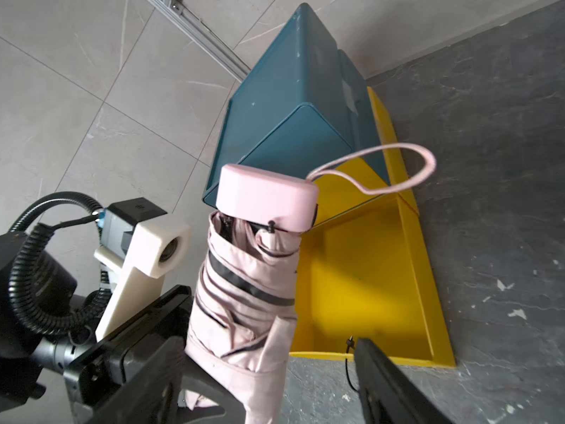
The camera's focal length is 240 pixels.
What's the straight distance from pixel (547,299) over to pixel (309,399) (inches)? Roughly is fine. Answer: about 11 inches
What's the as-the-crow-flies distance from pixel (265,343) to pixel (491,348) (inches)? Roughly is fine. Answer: about 9 inches
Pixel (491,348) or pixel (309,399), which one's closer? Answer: pixel (491,348)
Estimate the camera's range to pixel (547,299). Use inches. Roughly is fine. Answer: about 8 inches
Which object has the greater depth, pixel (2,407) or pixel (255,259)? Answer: pixel (2,407)
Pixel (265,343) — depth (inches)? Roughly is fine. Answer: about 5 inches
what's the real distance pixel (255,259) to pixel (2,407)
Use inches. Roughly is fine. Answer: about 9 inches
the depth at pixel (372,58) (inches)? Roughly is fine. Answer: about 20 inches
